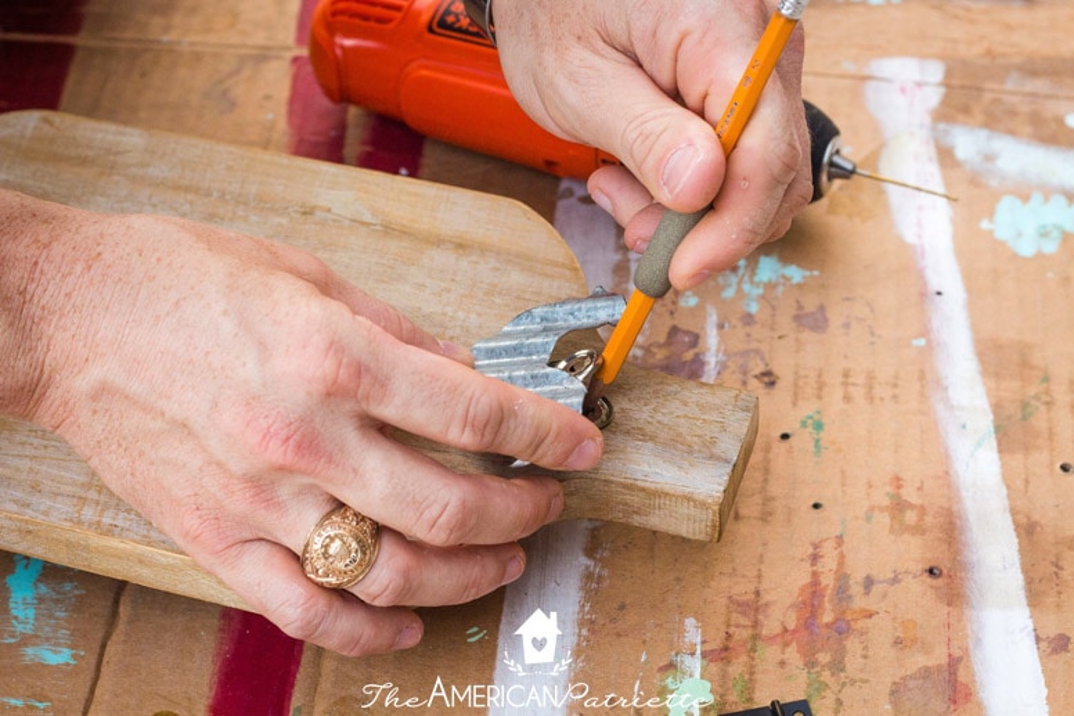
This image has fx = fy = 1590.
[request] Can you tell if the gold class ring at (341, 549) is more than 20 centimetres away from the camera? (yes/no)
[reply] Yes.
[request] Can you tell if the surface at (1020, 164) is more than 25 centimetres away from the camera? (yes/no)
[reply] Yes.
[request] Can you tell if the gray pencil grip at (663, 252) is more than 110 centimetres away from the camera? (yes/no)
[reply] No.
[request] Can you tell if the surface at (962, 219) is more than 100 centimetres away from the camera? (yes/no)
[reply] No.
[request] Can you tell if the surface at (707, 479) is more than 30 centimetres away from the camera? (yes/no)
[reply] Yes.
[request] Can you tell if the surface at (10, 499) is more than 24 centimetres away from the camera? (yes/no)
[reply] Yes.
